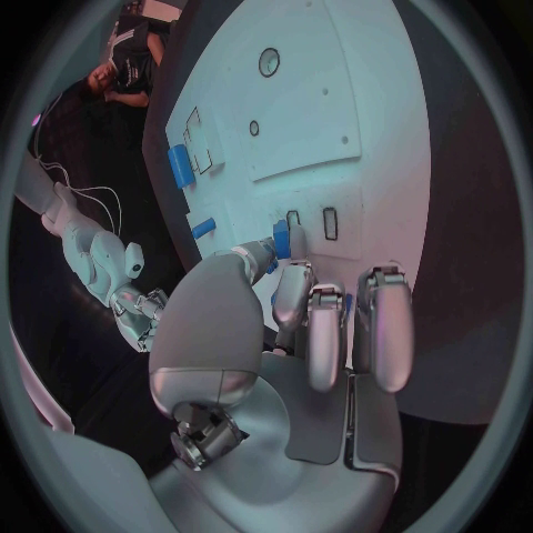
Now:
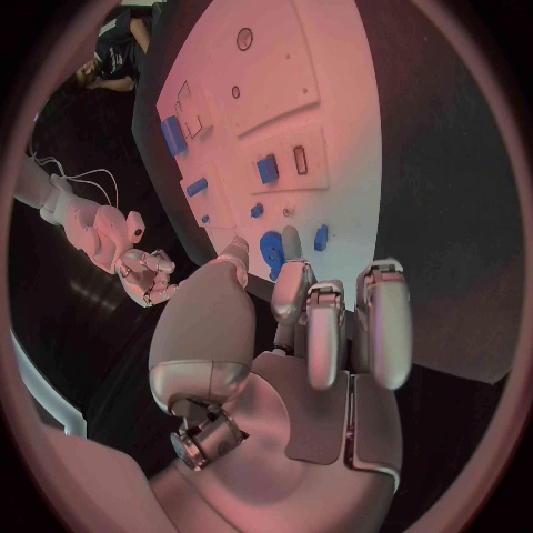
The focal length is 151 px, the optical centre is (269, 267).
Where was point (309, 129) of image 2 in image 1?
[345, 188]
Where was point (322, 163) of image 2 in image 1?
[357, 232]
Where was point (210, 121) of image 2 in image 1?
[222, 157]
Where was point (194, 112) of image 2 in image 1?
[204, 145]
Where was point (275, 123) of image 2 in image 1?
[302, 173]
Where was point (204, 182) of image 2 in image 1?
[212, 223]
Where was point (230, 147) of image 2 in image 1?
[243, 191]
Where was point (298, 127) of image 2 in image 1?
[330, 182]
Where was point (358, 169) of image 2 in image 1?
[396, 241]
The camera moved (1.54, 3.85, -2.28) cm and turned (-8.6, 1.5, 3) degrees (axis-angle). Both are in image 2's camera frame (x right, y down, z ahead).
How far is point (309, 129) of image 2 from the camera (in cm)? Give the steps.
Match in image 1: (345, 188)
Lens distortion: too large to triangulate
Depth: about 11.8 cm
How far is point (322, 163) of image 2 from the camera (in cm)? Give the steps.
Match in image 1: (357, 232)
Lens distortion: too large to triangulate
Depth: about 13.0 cm
